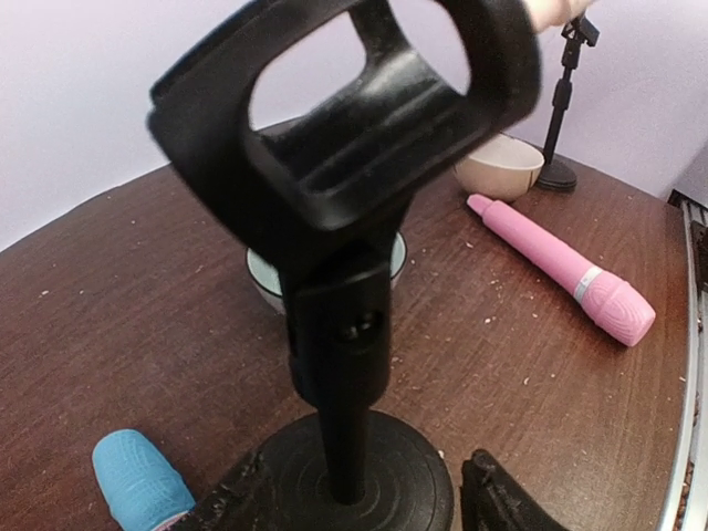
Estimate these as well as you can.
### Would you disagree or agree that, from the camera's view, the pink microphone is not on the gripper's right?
disagree

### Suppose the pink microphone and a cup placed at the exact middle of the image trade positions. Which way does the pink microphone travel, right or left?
left

